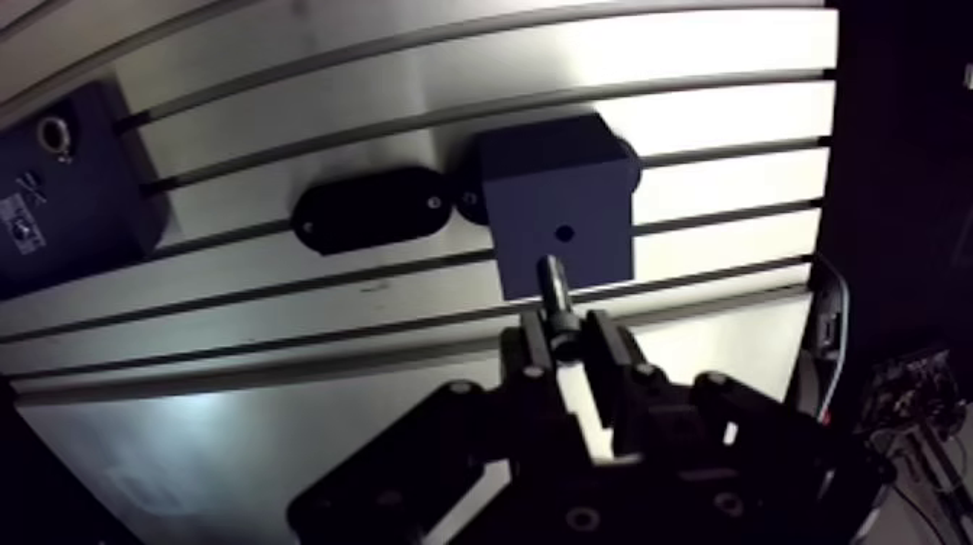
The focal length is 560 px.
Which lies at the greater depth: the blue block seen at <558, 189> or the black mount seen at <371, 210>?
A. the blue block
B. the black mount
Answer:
B
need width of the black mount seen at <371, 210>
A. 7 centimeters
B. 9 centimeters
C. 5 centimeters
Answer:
C
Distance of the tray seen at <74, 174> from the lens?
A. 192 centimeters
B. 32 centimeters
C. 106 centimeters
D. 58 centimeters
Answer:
B
